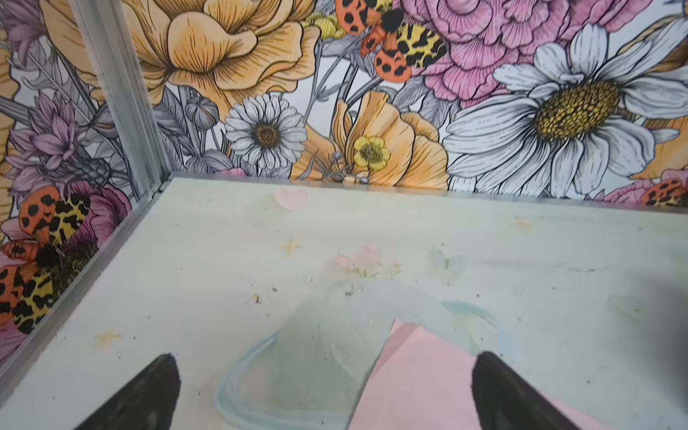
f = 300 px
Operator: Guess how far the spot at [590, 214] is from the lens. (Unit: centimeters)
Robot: 48.4 centimeters.
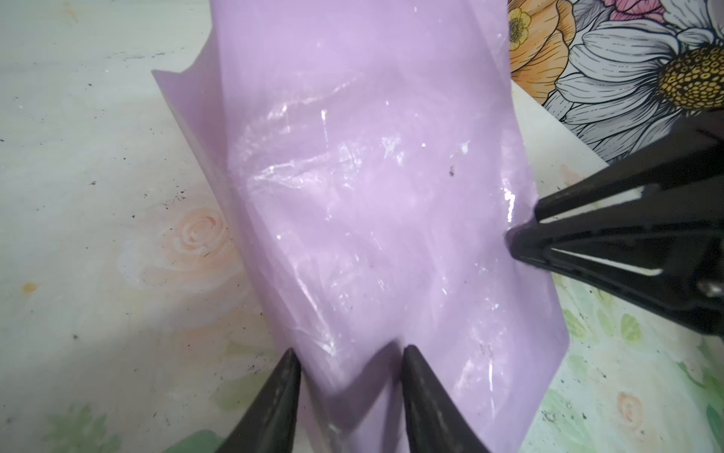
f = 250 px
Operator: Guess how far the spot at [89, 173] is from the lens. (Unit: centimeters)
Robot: 18.2 centimeters.
